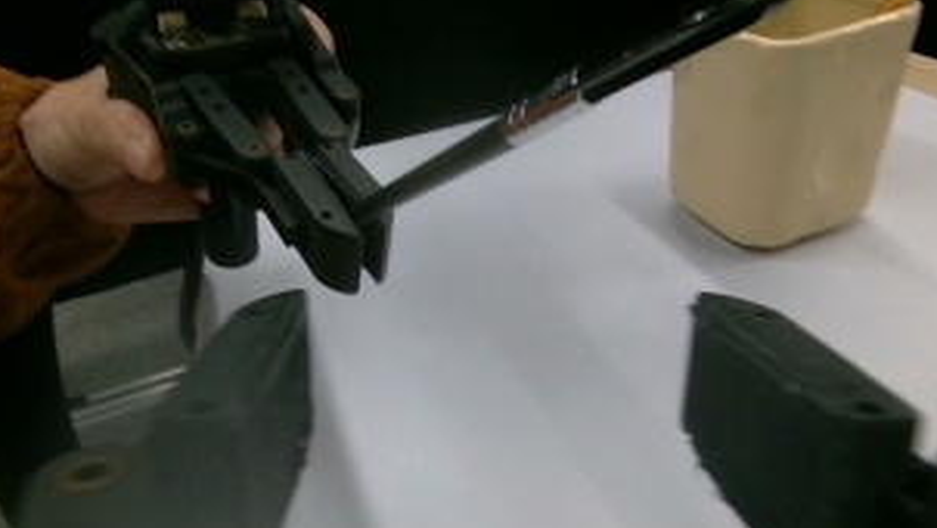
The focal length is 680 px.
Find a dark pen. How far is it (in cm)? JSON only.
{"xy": [479, 150], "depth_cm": 12.6}
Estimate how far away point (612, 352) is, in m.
0.305
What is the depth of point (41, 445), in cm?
46.3
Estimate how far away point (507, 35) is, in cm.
80.9
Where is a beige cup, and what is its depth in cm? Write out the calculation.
Pixel: (786, 94)
Edges: (674, 81), (887, 137)
Span in pixels = sqrt((887 - 674)^2 + (137 - 81)^2) = 220 px
True span ≈ 10.1 cm
Depth = focal length * true span / span in pixels = 680 * 10.1 / 220 = 31.2 cm
